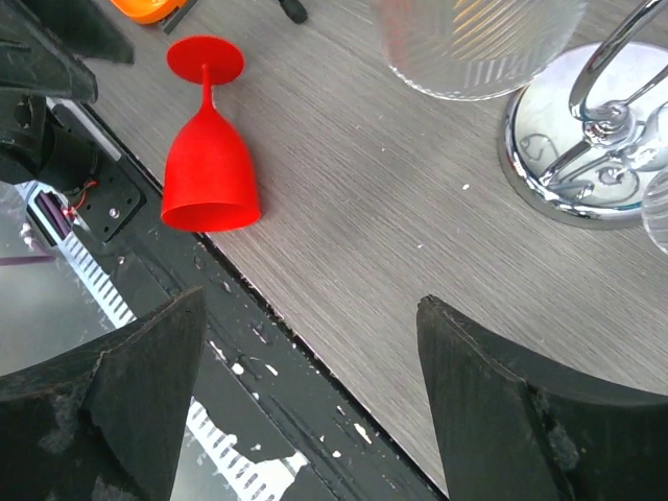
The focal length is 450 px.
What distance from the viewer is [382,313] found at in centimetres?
38.0

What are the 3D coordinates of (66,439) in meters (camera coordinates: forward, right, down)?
(0.067, -0.041, 0.029)

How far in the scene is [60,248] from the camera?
1.647ft

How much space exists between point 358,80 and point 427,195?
13.4 cm

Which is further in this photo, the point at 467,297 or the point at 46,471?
the point at 467,297

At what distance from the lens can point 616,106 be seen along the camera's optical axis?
31.8cm

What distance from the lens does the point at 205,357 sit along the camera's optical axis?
41.8 centimetres

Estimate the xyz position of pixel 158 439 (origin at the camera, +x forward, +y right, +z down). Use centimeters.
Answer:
(10.5, -4.2, 4.5)

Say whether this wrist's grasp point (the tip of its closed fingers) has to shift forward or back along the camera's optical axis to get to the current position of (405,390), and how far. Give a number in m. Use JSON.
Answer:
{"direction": "forward", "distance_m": 0.214}

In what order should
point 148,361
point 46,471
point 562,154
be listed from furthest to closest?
point 562,154 → point 148,361 → point 46,471

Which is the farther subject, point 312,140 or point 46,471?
point 312,140

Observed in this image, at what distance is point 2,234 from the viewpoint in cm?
53.6

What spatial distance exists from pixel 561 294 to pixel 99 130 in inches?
20.19

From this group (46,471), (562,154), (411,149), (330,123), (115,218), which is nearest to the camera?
(46,471)

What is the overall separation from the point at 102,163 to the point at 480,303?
423 mm

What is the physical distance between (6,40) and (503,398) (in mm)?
266

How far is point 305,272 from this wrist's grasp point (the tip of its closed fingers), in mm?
260

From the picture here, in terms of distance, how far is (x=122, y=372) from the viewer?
0.086 meters

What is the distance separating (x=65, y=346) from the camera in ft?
1.547

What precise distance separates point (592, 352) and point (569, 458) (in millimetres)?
313

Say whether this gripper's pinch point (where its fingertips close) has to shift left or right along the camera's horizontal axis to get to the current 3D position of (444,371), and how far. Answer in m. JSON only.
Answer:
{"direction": "right", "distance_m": 0.038}

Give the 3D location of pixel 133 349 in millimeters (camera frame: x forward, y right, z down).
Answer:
(93, -42, 21)

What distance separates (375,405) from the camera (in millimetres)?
368

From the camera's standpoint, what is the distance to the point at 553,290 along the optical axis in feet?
1.133

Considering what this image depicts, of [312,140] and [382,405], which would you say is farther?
[312,140]

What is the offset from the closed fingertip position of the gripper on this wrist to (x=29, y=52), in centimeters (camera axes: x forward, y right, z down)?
(6.8, -14.3, -11.6)

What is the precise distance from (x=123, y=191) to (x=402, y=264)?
1.020 ft
